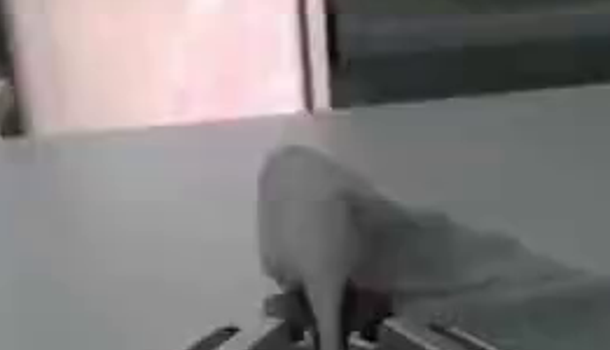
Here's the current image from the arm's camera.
Query: Depth order question: does pixel <146, 232> come after pixel <225, 87> going away from the camera?
Result: no
Query: How far is pixel <146, 232> away from pixel <225, 87> (inches)? Round it. Leave out the unit.
Result: 51
Query: Quick one: depth of pixel <171, 94> (inches)? Round it. Leave out the unit.
Result: 68
Query: Let me know the depth of pixel <461, 15>. In inches, please. Round it. Leave out the unit.
Result: 46
Query: In this picture, how far from the camera is pixel <608, 26> (inches)? Round it. Leave out the unit.
Result: 45
Query: I need to know: is pixel <510, 141> nearer the camera than pixel <54, 85> is?
Result: yes
Query: How far is pixel <510, 141> to pixel <461, 15> (inches)? Round it. Leave out the unit.
Result: 26
